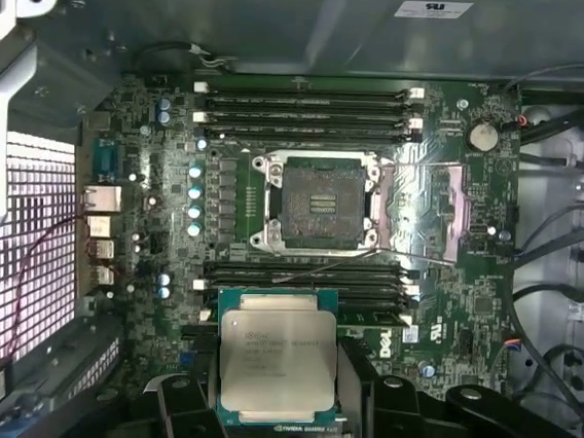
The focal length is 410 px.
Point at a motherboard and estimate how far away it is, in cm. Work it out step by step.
Position in the image: (368, 190)
Edge pixels: (89, 231), (513, 238)
Apparent size = √((513 − 89)² + (238 − 231)²) = 424 px
True size ≈ 30.2 cm
Distance = focal length × true size / apparent size = 410 × 30.2 / 424 = 29.2 cm
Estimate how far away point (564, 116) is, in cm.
30.3
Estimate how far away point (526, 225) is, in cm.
31.1
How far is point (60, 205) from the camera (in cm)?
24.0
